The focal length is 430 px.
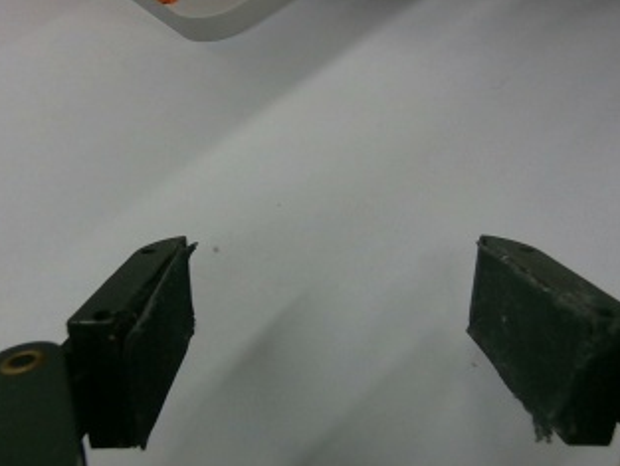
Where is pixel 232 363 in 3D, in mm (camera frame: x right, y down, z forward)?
(-22, 37, 121)

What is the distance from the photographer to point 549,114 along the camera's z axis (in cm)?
15.3

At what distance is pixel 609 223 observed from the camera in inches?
5.05

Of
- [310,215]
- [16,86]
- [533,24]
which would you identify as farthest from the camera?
[16,86]

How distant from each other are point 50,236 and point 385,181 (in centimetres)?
12.1

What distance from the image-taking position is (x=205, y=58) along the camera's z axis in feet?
0.643

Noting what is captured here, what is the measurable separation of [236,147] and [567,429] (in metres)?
0.133

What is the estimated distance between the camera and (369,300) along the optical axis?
0.125 metres

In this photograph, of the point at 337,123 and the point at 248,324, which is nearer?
the point at 248,324

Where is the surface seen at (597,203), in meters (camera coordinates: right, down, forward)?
(0.087, -0.009, 0.132)

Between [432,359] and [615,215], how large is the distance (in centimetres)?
7.2

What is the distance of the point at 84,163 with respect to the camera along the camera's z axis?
17.1 cm

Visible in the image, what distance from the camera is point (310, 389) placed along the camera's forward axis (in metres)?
0.114

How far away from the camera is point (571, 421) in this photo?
0.069 meters

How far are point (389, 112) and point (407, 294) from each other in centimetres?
7.4

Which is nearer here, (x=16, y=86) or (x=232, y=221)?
(x=232, y=221)

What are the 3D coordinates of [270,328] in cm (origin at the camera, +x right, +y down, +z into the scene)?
(-1.2, 2.8, 12.5)

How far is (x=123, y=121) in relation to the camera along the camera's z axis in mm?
181

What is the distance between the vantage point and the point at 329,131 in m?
0.161

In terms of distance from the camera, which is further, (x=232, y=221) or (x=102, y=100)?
(x=102, y=100)

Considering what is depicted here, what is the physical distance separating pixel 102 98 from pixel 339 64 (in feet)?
0.354

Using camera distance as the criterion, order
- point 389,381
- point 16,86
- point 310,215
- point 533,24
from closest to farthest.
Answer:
point 389,381 < point 310,215 < point 533,24 < point 16,86

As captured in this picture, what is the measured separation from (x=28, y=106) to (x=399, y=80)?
0.169 metres
